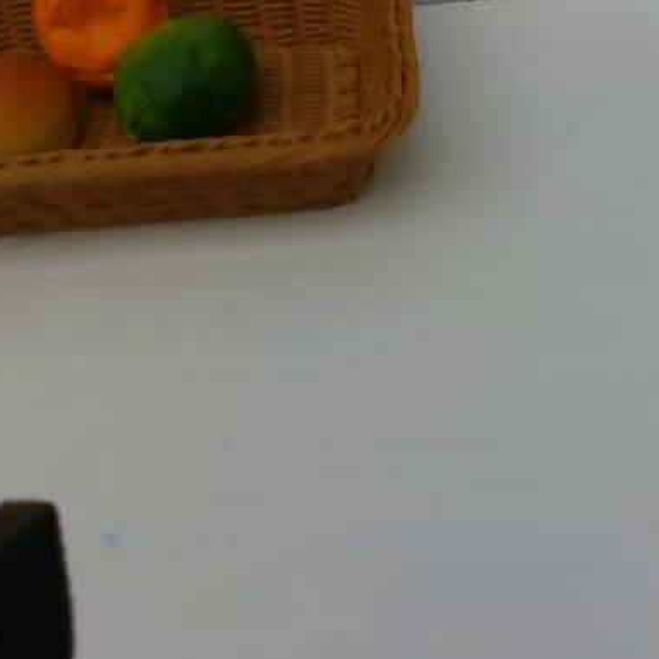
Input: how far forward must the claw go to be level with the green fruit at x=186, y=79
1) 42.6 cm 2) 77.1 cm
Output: 1
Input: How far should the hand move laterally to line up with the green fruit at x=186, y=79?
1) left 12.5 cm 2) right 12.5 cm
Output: 1
